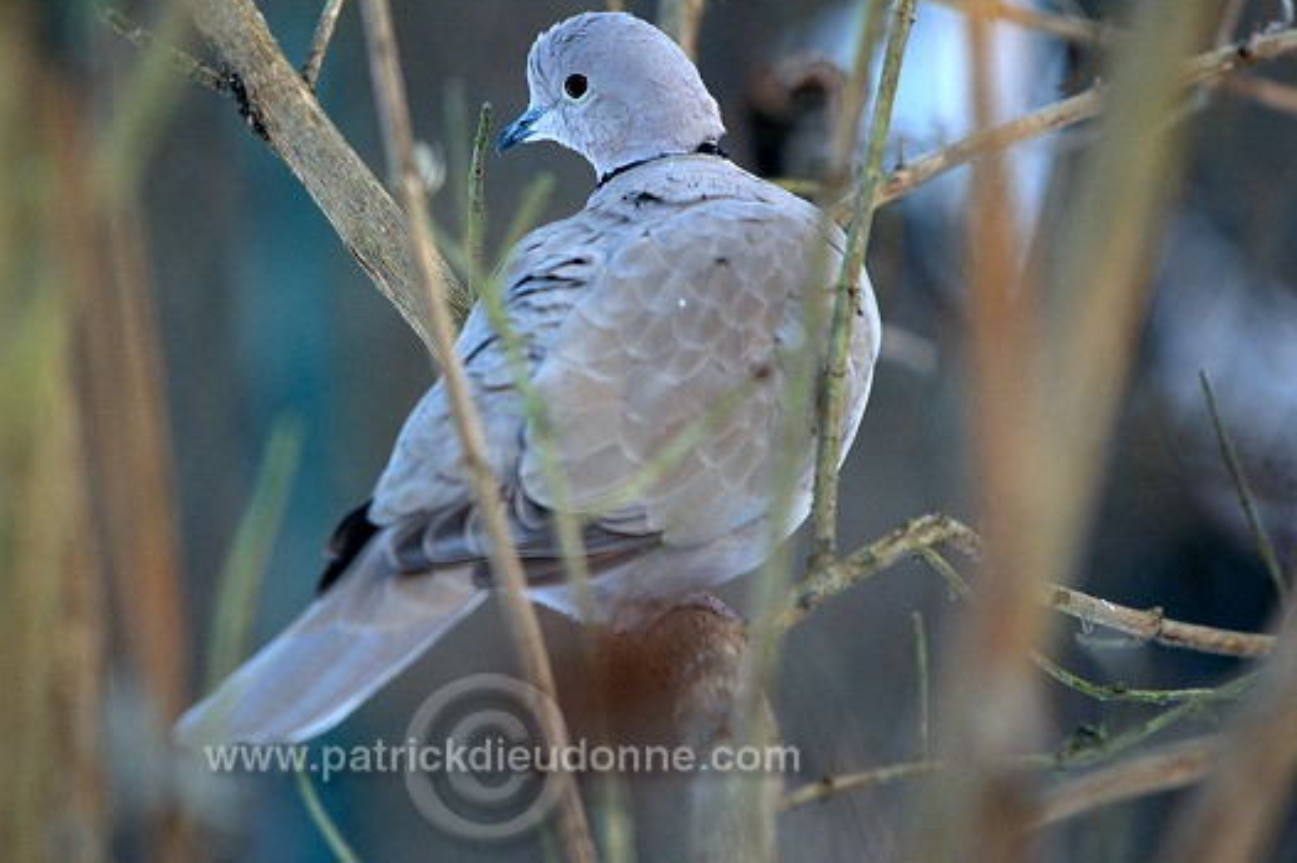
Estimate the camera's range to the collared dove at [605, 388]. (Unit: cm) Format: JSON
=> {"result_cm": 77.6}
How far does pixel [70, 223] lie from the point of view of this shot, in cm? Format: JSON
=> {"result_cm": 47.1}
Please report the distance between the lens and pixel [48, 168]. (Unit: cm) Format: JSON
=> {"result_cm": 46.8}
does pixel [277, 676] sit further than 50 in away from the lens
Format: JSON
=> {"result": false}
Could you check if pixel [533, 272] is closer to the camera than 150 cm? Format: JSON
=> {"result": true}
